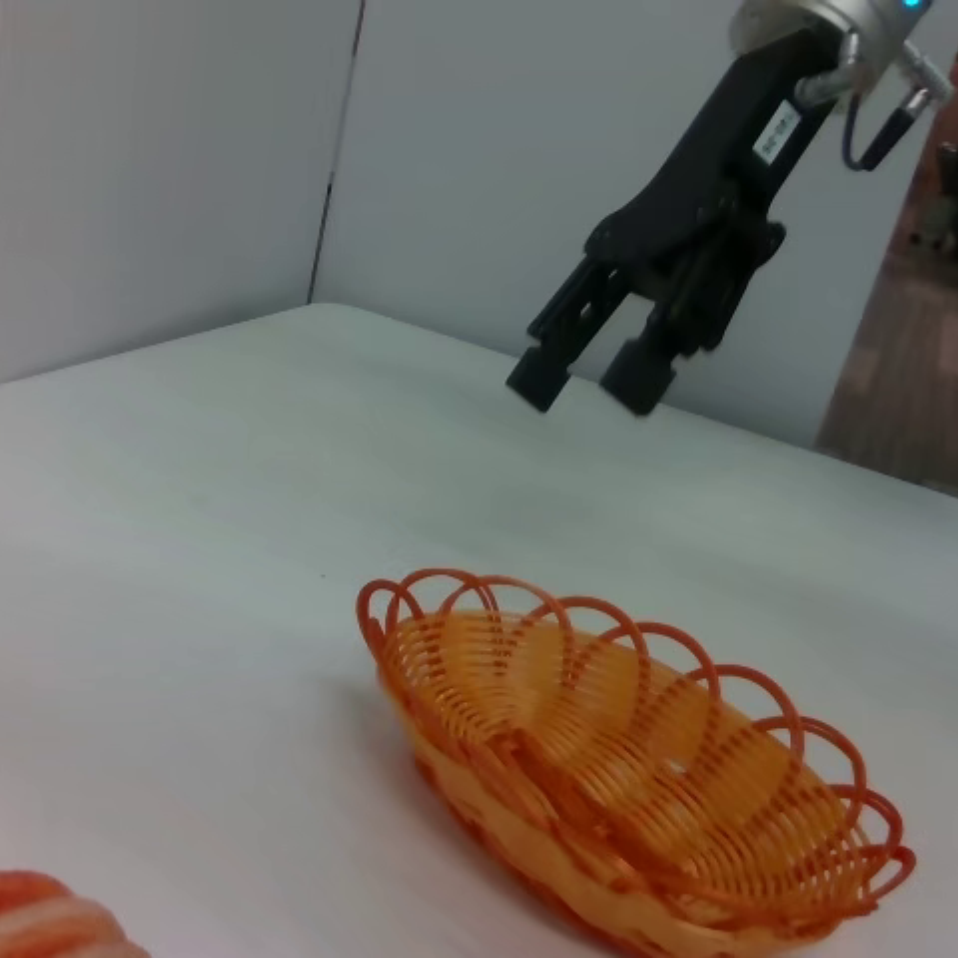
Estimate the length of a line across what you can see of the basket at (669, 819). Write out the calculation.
Real span: about 17.0 cm
Edge pixels: (360, 619), (865, 913)
Span in the image = sqrt((865 - 360)^2 + (913 - 619)^2) = 584 px
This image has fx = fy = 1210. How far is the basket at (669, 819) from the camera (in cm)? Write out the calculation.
Depth = focal length * real span / span in the image = 1210 * 17.0 / 584 = 35.2 cm
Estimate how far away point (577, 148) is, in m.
0.83
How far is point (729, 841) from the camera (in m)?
0.36
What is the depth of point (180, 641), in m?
0.42
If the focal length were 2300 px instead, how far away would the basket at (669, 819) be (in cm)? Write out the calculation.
Depth = focal length * real span / span in the image = 2300 * 17.0 / 584 = 67.0 cm
